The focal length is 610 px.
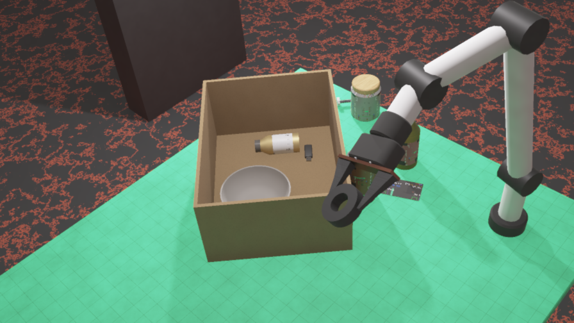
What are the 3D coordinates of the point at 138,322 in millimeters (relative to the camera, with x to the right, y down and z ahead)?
(-285, 308, 1171)

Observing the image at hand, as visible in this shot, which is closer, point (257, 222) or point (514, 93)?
point (514, 93)

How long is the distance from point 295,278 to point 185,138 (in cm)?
139.5

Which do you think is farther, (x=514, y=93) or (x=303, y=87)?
(x=303, y=87)

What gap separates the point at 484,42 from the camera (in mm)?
893

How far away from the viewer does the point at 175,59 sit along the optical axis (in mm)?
2540

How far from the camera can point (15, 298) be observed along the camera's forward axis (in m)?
1.230

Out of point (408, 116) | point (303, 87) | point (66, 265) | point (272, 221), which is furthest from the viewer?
point (303, 87)

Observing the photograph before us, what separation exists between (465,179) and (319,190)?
0.328 m

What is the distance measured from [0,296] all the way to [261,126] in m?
0.694

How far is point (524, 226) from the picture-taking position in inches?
48.67

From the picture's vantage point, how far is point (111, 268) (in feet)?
4.157

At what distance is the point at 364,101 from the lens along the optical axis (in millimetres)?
1493

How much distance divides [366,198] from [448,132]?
1.619 m

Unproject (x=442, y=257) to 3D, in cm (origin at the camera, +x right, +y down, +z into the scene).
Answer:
(31.2, 19.3, 122.8)

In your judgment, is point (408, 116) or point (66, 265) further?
point (66, 265)

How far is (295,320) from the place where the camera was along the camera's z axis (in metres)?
1.149

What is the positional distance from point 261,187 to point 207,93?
0.258 metres

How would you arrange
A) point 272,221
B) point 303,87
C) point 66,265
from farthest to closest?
1. point 303,87
2. point 66,265
3. point 272,221

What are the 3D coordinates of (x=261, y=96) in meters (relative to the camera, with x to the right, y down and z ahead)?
(-0.062, -0.156, 1.464)

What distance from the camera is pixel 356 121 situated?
1549 mm

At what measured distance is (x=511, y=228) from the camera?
1229mm

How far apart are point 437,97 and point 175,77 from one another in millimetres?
1803
